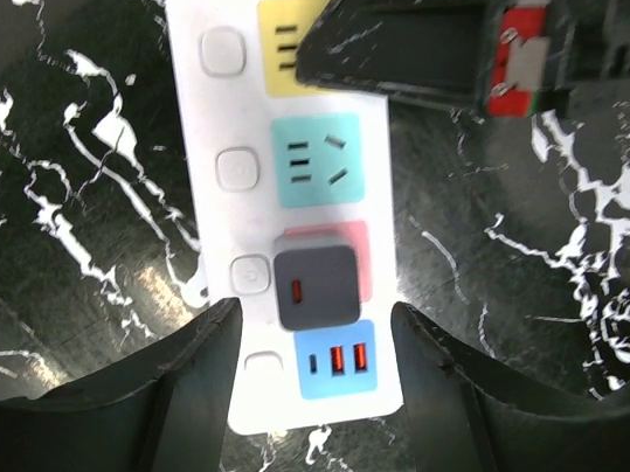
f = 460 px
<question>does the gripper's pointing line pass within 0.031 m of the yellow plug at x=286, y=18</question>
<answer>no</answer>
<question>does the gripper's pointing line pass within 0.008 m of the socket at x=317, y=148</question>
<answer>no</answer>
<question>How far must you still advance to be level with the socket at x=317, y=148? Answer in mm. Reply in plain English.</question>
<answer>Counting only the direction the gripper points, the socket at x=317, y=148 is ahead of the jaw tips by 61 mm.</answer>
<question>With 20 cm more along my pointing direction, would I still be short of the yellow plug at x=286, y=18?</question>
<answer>no</answer>
